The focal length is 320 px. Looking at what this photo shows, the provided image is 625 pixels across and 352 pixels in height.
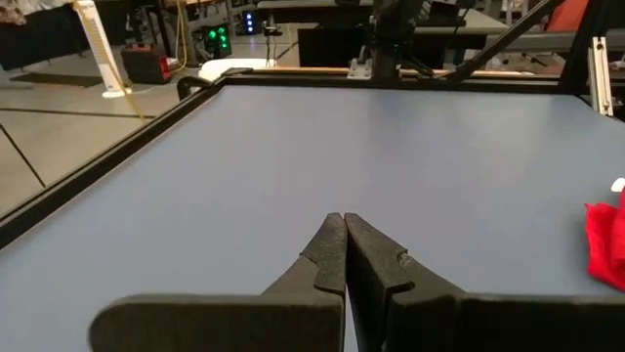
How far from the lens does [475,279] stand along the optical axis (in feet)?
0.851

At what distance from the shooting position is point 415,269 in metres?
0.068

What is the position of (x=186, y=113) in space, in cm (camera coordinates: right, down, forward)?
(-24.1, -12.3, 58.7)

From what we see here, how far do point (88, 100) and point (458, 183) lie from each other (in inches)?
155.74

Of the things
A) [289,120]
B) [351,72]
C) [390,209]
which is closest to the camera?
[390,209]

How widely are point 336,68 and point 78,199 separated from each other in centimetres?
60.6

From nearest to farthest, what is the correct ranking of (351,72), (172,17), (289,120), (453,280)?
(453,280), (289,120), (351,72), (172,17)

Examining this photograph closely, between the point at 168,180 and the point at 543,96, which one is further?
the point at 543,96

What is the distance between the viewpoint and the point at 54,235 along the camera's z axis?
1.035 feet

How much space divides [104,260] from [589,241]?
428 millimetres

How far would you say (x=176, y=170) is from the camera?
1.376 feet

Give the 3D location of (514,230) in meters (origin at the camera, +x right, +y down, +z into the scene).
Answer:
(0.195, 0.049, 0.308)

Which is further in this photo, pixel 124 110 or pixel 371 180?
pixel 124 110

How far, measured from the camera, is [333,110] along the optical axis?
59.3 centimetres

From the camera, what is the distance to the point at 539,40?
5.783 feet

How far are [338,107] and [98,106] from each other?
3404mm

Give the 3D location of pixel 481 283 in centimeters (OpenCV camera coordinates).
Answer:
(13.6, 8.4, 25.5)

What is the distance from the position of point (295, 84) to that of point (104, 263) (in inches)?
21.48

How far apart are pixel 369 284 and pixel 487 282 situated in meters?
0.228

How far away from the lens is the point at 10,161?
213.3 cm

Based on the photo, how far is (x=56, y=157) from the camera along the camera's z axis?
2197mm

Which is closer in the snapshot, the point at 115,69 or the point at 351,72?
the point at 351,72

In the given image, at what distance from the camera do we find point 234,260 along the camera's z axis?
0.281 metres
